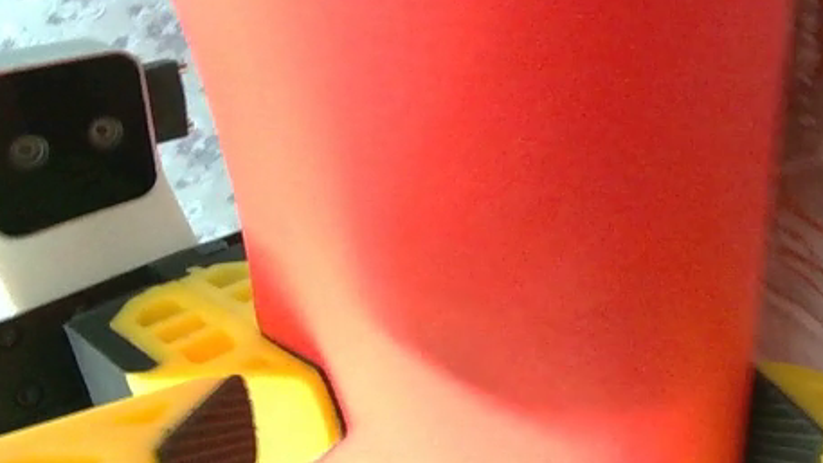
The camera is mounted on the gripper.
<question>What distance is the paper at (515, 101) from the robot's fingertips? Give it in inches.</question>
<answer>1.7 inches</answer>
